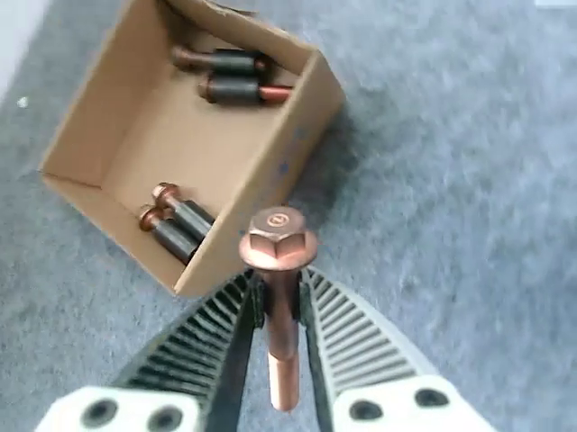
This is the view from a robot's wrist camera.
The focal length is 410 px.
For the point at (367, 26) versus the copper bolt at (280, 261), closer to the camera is the copper bolt at (280, 261).
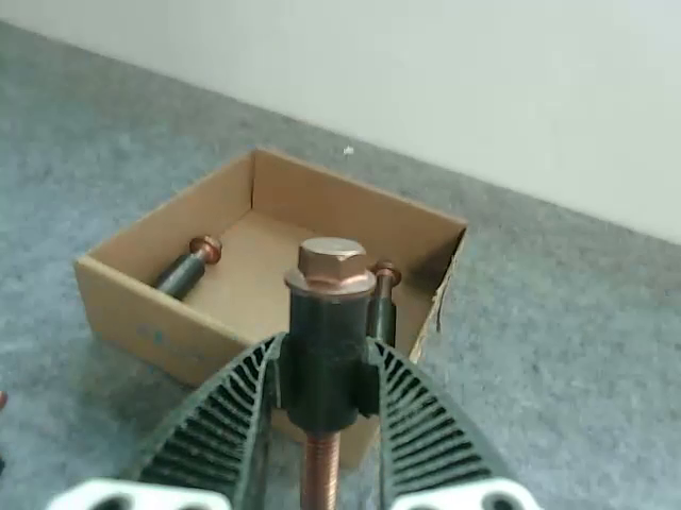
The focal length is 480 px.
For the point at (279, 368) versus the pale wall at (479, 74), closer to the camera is the point at (279, 368).
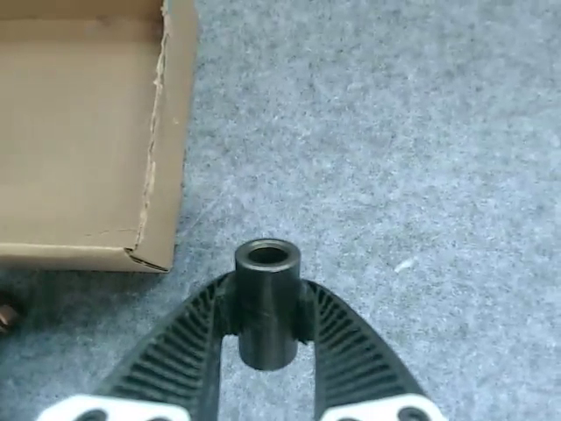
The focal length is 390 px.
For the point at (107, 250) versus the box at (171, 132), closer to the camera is the point at (107, 250).
